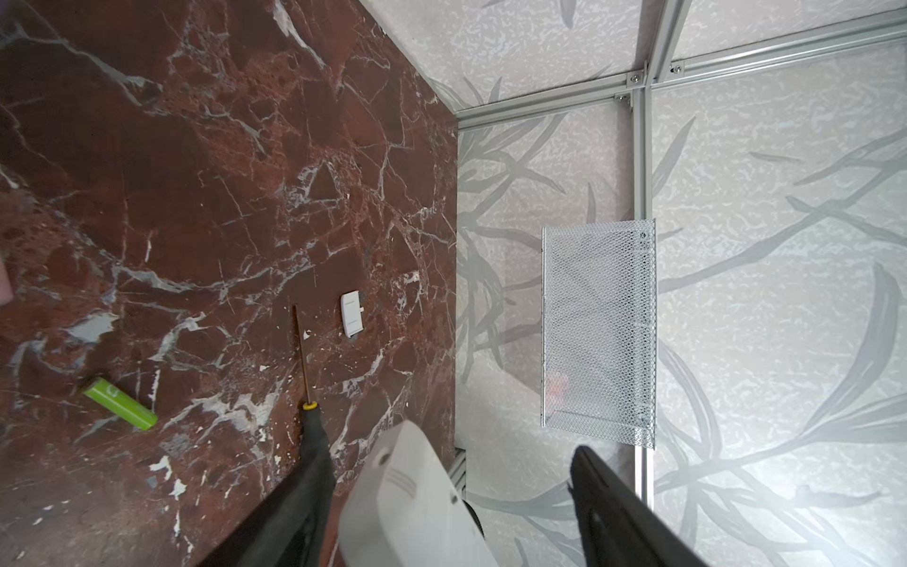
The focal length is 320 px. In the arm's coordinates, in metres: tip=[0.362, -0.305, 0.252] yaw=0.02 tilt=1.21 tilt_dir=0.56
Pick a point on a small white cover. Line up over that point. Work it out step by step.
Small white cover: at (351, 314)
Going straight down, the gripper lands at: (81, 384)
Error right in the image ~ 0.232 m
Error up in the image ~ 0.025 m
Image right, in the arm's axes = (cos(yaw), sin(yaw)) = (cos(0.02), sin(0.02)) = (1.000, 0.020)
Image up, in the arm's axes = (-sin(yaw), cos(yaw)) = (-0.020, 1.000)
Move = error right * image right + error up * image up = 0.232 * (1.000, 0.020) + 0.025 * (-0.020, 1.000) = (0.232, 0.030) m
Target = tip + move = (0.362, -0.305) + (0.232, 0.030) = (0.594, -0.275) m
Distance to move = sqrt(0.232**2 + 0.030**2) = 0.234 m
Lined up before moving (within 0.02 m)? 0.234 >= 0.02, so no
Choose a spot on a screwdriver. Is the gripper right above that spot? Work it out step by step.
Screwdriver: at (312, 427)
Going straight down, the gripper lands at: (81, 384)
Error right in the image ~ 0.161 m
Error up in the image ~ -0.078 m
Image right, in the arm's axes = (cos(yaw), sin(yaw)) = (cos(0.02), sin(0.02)) = (1.000, 0.020)
Image up, in the arm's axes = (-sin(yaw), cos(yaw)) = (-0.020, 1.000)
Move = error right * image right + error up * image up = 0.161 * (1.000, 0.020) + (-0.078) * (-0.020, 1.000) = (0.163, -0.075) m
Target = tip + move = (0.362, -0.305) + (0.163, -0.075) = (0.525, -0.380) m
Distance to move = sqrt(0.163**2 + (-0.075)**2) = 0.179 m
Lined up (within 0.02 m)? 0.179 >= 0.02, so no
